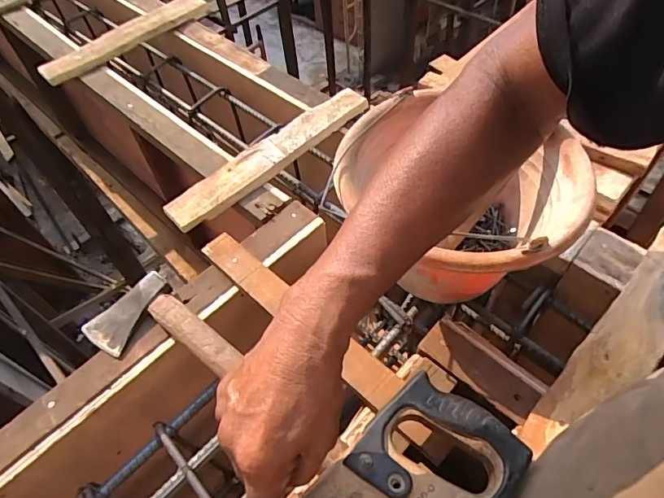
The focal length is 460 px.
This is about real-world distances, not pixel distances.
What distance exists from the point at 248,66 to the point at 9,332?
1.922 metres

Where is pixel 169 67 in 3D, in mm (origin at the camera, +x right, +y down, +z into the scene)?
(-320, -357, 907)

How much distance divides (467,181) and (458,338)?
227 millimetres

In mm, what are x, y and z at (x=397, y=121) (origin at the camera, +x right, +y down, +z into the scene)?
(76, -148, 535)

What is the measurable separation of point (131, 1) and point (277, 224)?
0.723 m

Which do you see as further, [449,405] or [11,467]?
[11,467]

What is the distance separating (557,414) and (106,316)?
47.8 cm

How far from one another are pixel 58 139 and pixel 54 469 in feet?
3.817

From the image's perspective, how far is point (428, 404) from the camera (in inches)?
15.30

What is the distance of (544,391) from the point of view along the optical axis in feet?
1.458

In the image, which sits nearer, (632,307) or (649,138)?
(649,138)

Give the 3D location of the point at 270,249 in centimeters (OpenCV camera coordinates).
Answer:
(-7.7, 0.1, 57.5)

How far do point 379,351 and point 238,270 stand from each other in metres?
0.192

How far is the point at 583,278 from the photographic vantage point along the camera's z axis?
53.2 cm

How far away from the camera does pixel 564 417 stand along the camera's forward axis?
42.1 cm

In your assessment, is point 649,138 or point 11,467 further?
point 11,467

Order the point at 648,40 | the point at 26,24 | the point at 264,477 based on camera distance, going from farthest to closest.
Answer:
the point at 26,24 > the point at 264,477 > the point at 648,40

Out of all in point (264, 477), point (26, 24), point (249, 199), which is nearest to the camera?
point (264, 477)

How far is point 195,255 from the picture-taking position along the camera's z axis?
106.3 cm

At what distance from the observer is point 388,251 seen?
0.304 metres

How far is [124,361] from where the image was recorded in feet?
1.619

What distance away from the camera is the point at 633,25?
0.217 metres

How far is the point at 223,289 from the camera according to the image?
0.542m
